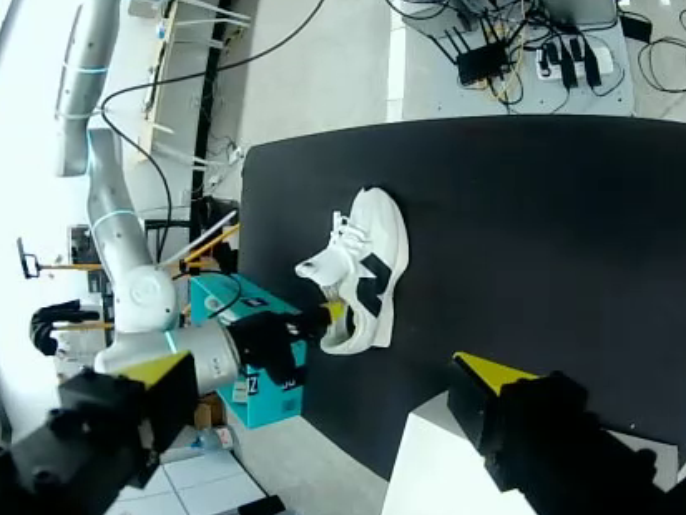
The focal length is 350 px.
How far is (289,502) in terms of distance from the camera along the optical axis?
242.2 centimetres

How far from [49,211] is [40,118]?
90.1cm

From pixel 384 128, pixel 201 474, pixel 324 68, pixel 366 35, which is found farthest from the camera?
pixel 201 474

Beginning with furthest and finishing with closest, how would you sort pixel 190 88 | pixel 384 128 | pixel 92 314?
pixel 190 88 > pixel 92 314 > pixel 384 128

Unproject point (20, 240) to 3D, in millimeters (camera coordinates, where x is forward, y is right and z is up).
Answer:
(1753, -2357, 82)

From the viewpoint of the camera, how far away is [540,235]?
0.415 m

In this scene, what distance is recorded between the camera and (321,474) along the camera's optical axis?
2086 millimetres

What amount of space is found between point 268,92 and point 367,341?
234.2 centimetres

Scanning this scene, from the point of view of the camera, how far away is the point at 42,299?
2.444m

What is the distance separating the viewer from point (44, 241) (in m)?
2.386

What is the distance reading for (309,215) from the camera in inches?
30.95

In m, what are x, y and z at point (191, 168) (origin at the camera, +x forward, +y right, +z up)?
(3.307, -1.562, 0.914)

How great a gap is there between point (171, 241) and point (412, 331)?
10.754 ft

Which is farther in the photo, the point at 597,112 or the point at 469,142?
the point at 597,112

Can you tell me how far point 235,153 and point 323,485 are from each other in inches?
106.97

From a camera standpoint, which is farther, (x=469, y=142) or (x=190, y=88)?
(x=190, y=88)

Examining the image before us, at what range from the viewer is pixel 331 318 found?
567 mm

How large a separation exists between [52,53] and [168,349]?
361.0 centimetres

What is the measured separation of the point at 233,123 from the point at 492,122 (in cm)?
287.3

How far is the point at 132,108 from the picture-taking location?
273.1 cm

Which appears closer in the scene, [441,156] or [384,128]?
[441,156]

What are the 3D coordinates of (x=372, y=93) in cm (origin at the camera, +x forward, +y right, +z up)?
(162.3, 16.1, 81.9)

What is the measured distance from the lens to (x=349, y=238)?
0.557 meters
